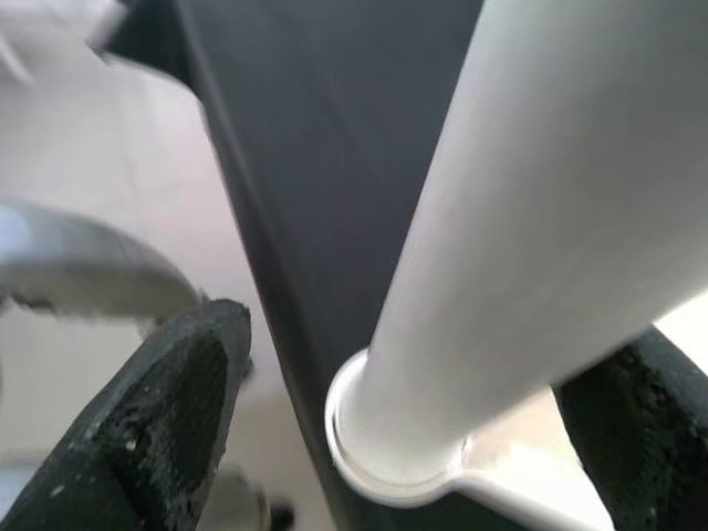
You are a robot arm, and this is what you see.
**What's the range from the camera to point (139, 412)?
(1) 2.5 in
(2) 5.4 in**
(1) 2.5 in

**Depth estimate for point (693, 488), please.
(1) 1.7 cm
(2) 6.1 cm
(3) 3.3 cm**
(2) 6.1 cm

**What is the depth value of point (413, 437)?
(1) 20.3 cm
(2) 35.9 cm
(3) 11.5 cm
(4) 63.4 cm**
(3) 11.5 cm

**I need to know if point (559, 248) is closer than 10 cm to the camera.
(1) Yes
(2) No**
(1) Yes

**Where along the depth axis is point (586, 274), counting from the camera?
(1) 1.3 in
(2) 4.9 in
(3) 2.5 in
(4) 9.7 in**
(3) 2.5 in

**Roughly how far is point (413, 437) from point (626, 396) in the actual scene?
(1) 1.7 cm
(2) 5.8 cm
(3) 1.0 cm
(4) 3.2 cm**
(2) 5.8 cm

